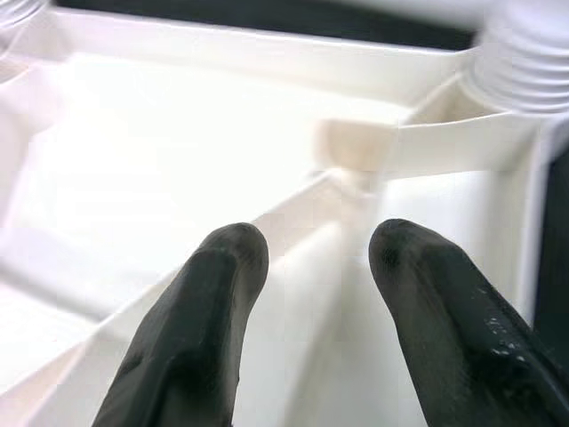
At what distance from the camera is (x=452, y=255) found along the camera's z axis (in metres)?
0.07

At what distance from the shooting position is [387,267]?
0.09m

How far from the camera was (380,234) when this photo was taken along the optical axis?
0.10m

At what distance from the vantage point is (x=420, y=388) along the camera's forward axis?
2.97 inches

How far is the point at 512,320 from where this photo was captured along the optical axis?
2.36 inches

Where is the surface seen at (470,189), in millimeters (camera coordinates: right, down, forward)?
(84, -11, 168)

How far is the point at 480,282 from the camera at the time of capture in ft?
0.22

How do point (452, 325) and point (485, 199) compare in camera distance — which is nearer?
point (452, 325)

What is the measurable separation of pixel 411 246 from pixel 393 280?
1.1 cm

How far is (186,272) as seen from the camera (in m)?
0.07

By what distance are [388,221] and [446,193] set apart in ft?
0.28

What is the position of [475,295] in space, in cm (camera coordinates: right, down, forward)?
(3.2, 1.5, 6.3)

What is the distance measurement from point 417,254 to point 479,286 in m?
0.01

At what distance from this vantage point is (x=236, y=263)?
0.07 metres

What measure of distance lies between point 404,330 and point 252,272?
0.04 metres

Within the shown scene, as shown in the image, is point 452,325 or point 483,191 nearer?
point 452,325

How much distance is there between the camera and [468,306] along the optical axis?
61 millimetres

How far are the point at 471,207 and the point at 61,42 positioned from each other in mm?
293

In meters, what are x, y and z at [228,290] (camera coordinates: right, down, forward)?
(-0.011, 0.015, 0.068)

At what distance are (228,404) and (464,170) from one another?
0.500 feet
